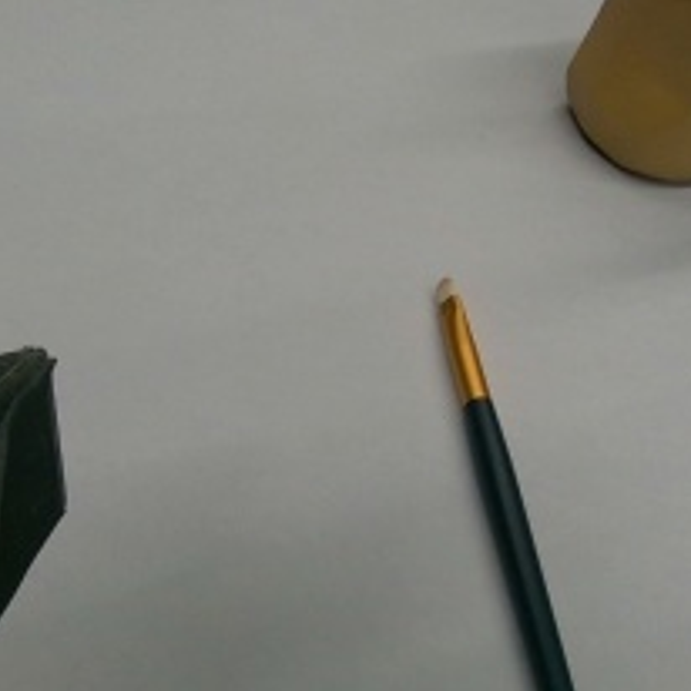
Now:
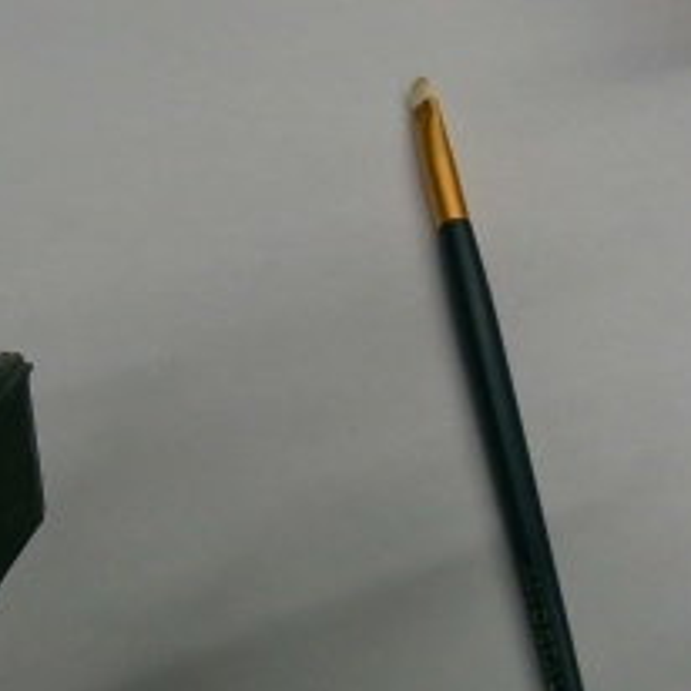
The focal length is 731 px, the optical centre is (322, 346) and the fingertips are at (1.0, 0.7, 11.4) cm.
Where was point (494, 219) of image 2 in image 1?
[512, 401]
